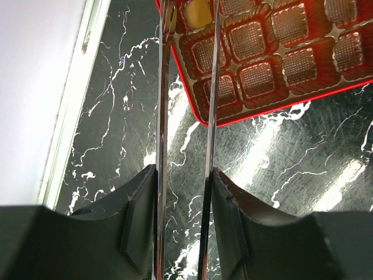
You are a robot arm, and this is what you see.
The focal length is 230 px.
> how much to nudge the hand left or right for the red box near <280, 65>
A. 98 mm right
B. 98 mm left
A
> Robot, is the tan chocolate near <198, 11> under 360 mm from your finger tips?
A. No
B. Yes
B
